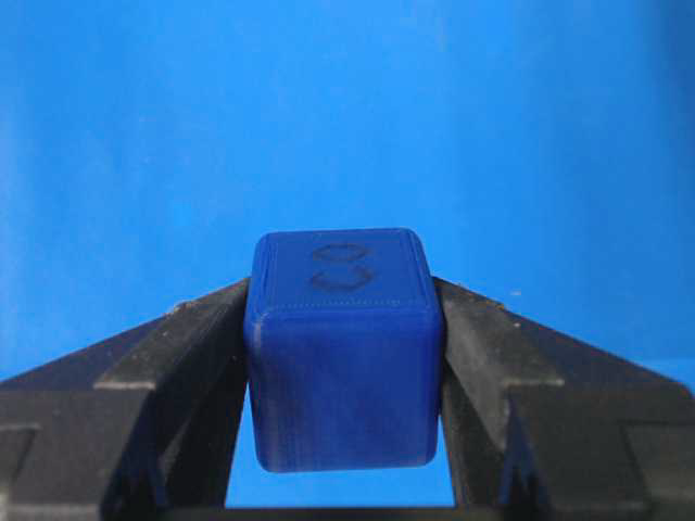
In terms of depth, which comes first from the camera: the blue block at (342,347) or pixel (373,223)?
The blue block at (342,347)

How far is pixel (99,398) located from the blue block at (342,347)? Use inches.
1.9 inches

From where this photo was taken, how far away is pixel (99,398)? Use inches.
3.3 inches

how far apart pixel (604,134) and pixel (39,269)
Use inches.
12.5 inches

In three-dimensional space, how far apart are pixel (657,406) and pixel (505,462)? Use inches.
0.8 inches

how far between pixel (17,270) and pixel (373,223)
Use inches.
7.1 inches

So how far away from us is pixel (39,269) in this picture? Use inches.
13.5 inches

